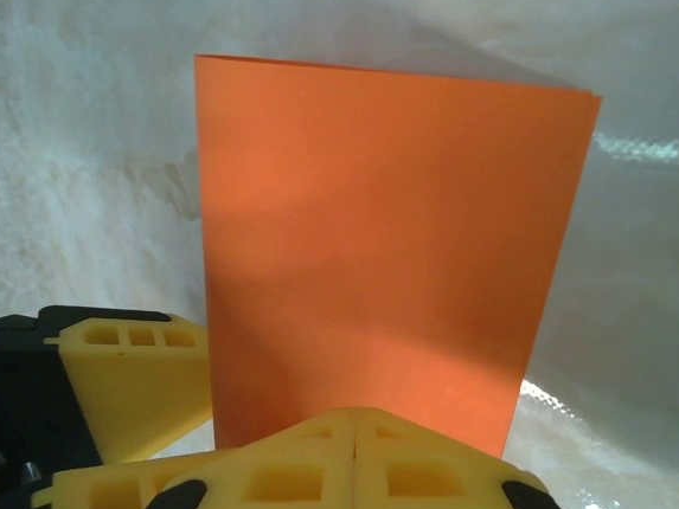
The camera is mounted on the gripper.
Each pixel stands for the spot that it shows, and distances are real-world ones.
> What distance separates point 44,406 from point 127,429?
~0.9 inches
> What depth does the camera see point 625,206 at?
That's 3.0 inches.
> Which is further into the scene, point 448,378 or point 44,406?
Point 44,406 is the more distant one.
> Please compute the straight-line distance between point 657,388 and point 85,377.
Approximately 5.5 inches.
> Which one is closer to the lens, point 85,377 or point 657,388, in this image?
Should be point 657,388.
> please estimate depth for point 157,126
6.9 inches, roughly.
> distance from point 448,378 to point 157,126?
About 5.5 inches, straight-line.
